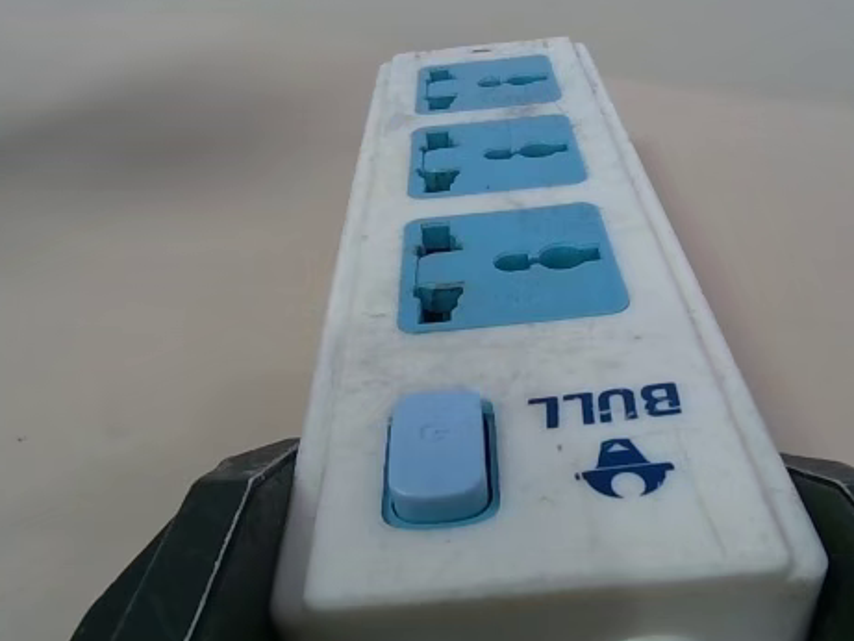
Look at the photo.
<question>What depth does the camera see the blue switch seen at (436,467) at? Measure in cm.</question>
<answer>7.6 cm</answer>
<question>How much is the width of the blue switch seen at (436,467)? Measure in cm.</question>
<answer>1.1 cm</answer>
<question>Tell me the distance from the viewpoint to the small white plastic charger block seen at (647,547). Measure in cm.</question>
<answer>7.1 cm</answer>
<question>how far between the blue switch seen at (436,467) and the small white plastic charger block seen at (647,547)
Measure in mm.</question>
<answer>23 mm</answer>
